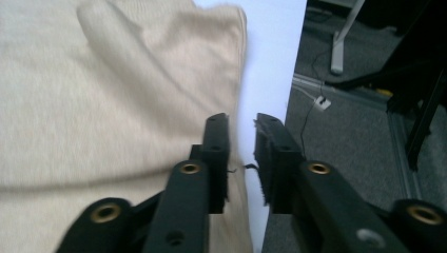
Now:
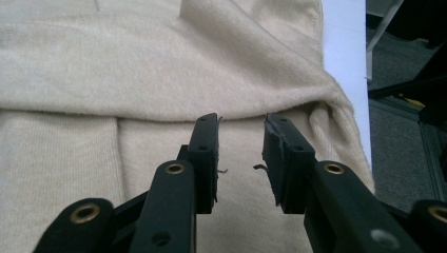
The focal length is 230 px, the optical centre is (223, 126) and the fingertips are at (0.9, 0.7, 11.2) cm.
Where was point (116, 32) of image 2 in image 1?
[7, 66]
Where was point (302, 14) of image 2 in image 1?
[224, 32]
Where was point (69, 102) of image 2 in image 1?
out of view
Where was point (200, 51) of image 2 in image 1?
[104, 86]
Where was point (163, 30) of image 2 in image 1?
[64, 61]
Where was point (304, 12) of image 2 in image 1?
[226, 30]
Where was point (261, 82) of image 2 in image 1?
[157, 130]
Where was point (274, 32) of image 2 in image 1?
[192, 58]
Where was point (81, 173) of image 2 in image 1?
out of view
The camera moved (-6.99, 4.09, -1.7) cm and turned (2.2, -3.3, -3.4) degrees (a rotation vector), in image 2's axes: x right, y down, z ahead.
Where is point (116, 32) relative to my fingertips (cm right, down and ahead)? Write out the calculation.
Same point in image 1: (7, 66)
Lens distortion: small
Corrected for the turn = (7, 66) rotated by (-2.2, 3.3, 3.4) degrees = (36, 67)
Shift in x = 36 - 116 = -80 px
Pixels from centre = 36 - 223 = -187 px
Depth = (focal length * move right - pixels from centre * move ahead) / shift = (230 * (-6.99) - (-187) * (-1.7)) / (-80) = (-1607.7 - 317.9) / (-80) = -1925.6 / (-80) = 24.1 cm
Right of the camera ~ -11.3 cm
Down from the camera ~ -10.0 cm
Offset = (right, down, depth) - fingertips = (-11.3, -10.0, 24.1) - (0.9, 0.7, 11.2) = (-12.2, -10.7, 12.9) cm
If I closed now, would that point be between the fingertips? no
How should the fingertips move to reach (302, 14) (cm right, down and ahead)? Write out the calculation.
Same point in image 1: (224, 32)
Lens distortion: small
Corrected for the turn = (224, 32) rotated by (-2.2, 3.3, 3.4) degrees = (242, 43)
Shift in x = 242 - 302 = -60 px
Pixels from centre = 242 - 223 = 19 px
Depth = (focal length * move right - pixels from centre * move ahead) / shift = (230 * (-6.99) - 19 * (-1.7)) / (-60) = (-1607.7 - (-32.3)) / (-60) = -1575.4 / (-60) = 26.3 cm
Right of the camera ~ 9.1 cm
Down from the camera ~ -13.0 cm
Offset = (right, down, depth) - fingertips = (9.1, -13.0, 26.3) - (0.9, 0.7, 11.2) = (8.2, -13.7, 15.1) cm
If I closed now, would that point be between the fingertips? no
